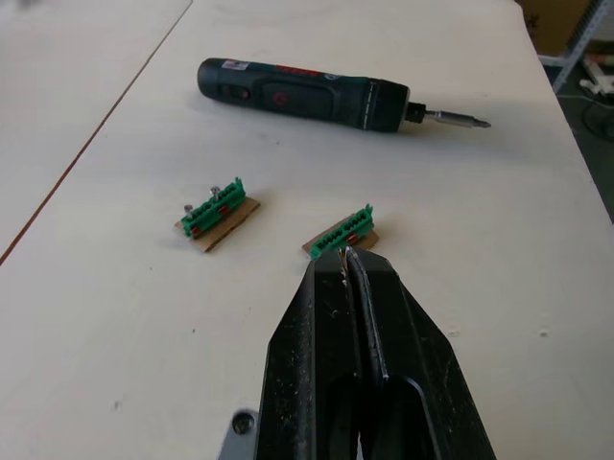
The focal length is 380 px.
Q: Find the depth of the spot at <387, 287>.
A: 7.3 centimetres
Q: So how far away from us is the spot at <133, 415> in this picture?
A: 17.7 centimetres
Q: What's the z-distance of the spot at <231, 435> from the camera?
A: 12.1 centimetres
Q: Is it the case that the spot at <113, 94> lies farther from the camera than the spot at <85, 168>? (yes/no)
A: yes
Q: Measure how much further back the spot at <351, 125> is relative to the spot at <577, 375>.
A: 10.8 centimetres
